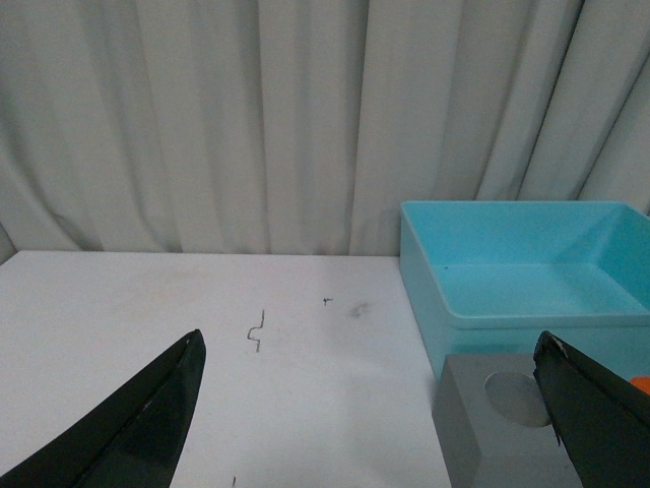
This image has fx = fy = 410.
The distance from the camera to the spot at (x=167, y=337) is 18.3 in.
For the spot at (x=257, y=331) versus the spot at (x=262, y=388), closer to the camera is the spot at (x=262, y=388).
As the crow flies, the spot at (x=459, y=345) to the spot at (x=257, y=331) is 9.0 in.
Seen from the camera, the spot at (x=459, y=345) lies at a depth of 14.3 in.
A straight line from the spot at (x=118, y=448) to the spot at (x=173, y=20) would be 18.1 in long.
The image puts the spot at (x=630, y=254) at a depth of 20.9 in.
